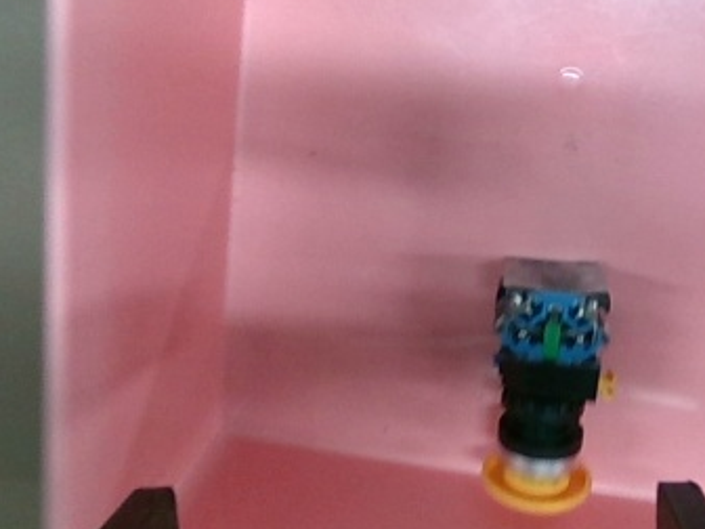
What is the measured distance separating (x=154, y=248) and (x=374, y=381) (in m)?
0.102

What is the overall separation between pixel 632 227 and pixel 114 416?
17.5 centimetres

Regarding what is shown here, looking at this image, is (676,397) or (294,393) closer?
(676,397)

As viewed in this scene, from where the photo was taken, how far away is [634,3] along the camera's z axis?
247 millimetres

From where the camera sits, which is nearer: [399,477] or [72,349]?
[72,349]

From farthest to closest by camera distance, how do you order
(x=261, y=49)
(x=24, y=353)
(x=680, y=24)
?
1. (x=24, y=353)
2. (x=261, y=49)
3. (x=680, y=24)

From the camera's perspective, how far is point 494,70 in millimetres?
263

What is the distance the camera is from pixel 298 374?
0.312 metres

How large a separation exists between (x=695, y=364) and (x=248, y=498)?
0.541 ft

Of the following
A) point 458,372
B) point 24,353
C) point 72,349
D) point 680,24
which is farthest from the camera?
point 24,353

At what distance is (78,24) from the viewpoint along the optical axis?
0.630 feet

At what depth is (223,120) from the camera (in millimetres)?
274

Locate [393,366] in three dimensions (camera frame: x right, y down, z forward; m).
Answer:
(0.016, 0.037, 0.305)

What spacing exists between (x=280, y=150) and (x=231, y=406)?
102 mm

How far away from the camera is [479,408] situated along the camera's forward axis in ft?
1.001

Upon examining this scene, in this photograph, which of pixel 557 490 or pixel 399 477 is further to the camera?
pixel 399 477

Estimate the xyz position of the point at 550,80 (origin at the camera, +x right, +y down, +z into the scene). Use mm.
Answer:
(66, -61, 261)

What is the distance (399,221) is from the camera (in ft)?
0.939

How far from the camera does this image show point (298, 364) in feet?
1.020

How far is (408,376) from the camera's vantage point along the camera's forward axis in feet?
1.003

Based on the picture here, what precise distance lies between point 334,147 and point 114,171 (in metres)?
0.084

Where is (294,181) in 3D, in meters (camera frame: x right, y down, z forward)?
(-0.019, -0.029, 0.288)

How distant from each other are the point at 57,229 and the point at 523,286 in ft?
0.449
